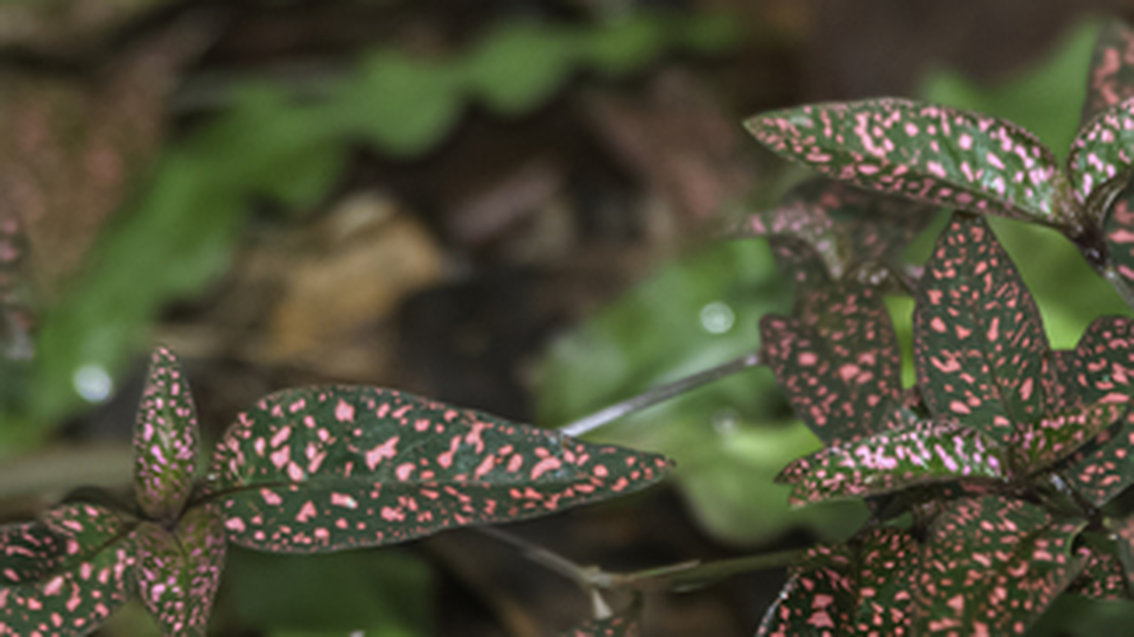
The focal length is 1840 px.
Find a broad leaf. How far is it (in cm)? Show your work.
Pixel: (397, 470)
Opposite edges: (211, 474), (670, 463)
Span in the image = √((670 − 211)² + (474 − 463)²) = 459 px
Physical span ≈ 5.5 cm
Distance = focal length × physical span ÷ span in the image = 1840 × 5.5 ÷ 459 = 22.0 cm
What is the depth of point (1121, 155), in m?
0.225
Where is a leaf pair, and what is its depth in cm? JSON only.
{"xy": [243, 505], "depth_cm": 22.9}
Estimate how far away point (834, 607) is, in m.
0.226
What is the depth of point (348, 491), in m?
0.223
